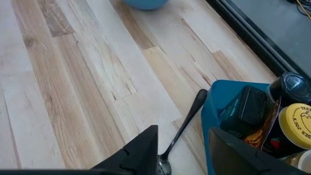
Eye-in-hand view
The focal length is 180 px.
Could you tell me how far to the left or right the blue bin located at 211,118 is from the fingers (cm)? 4.8 right
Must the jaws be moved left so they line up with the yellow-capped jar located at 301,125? No
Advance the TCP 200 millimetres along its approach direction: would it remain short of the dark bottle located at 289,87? No
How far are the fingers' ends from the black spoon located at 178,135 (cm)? 16.7
